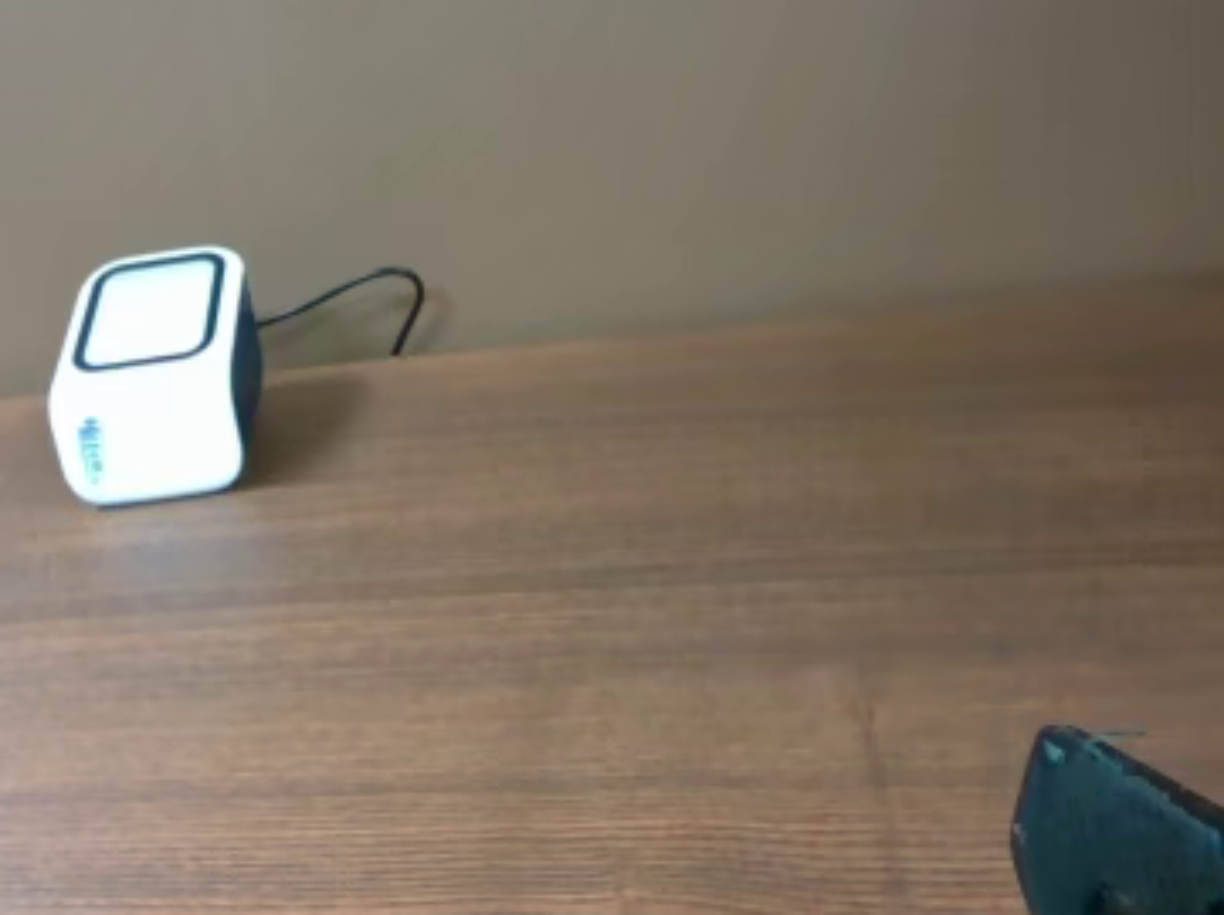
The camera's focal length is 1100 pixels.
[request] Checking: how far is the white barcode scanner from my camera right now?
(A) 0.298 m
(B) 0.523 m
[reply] (B) 0.523 m
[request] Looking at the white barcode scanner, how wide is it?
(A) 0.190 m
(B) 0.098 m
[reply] (B) 0.098 m
